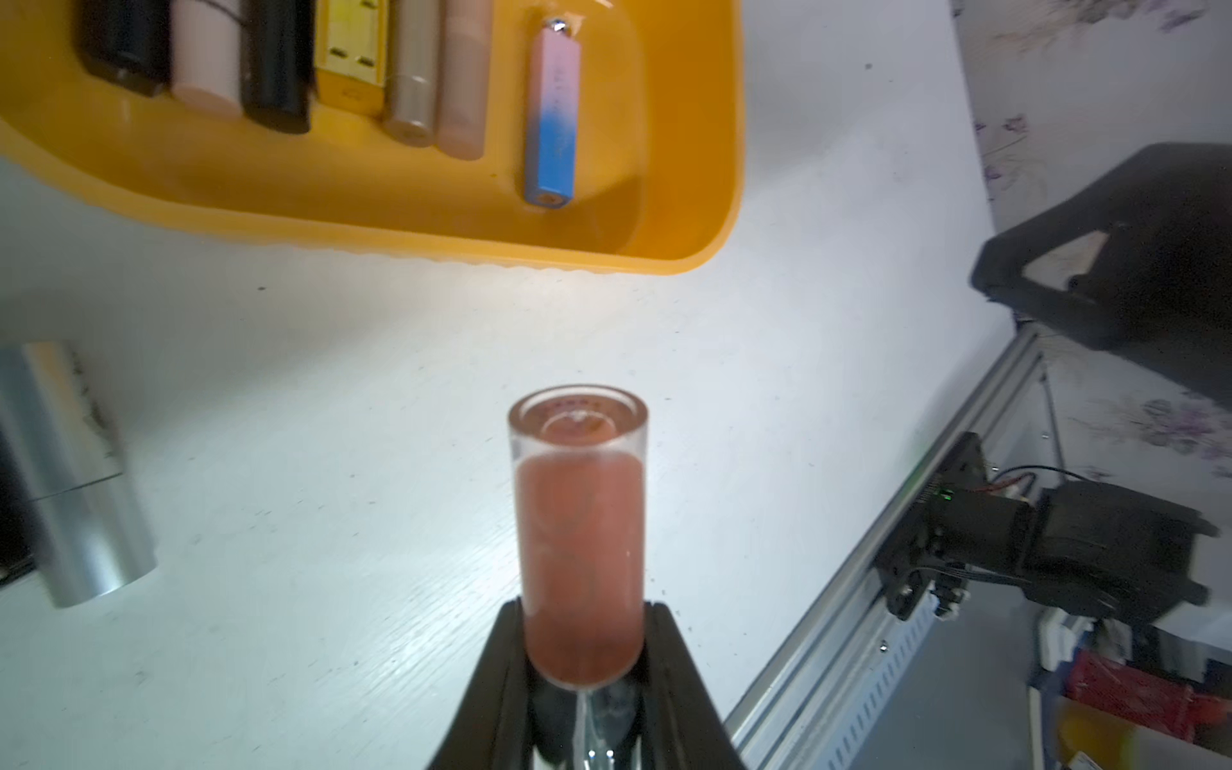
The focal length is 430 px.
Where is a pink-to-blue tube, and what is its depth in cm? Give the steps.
Location: (552, 113)
Opposite edges: (527, 110), (578, 112)
Size in pixels = √((578 - 527)² + (112 - 110)²) = 51 px
Real size ≈ 2.4 cm
Distance from the camera = focal length × real size / size in pixels = 430 × 2.4 / 51 = 20.2 cm
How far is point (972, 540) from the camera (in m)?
0.38
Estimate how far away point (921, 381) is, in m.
0.42
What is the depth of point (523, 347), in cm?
21.9
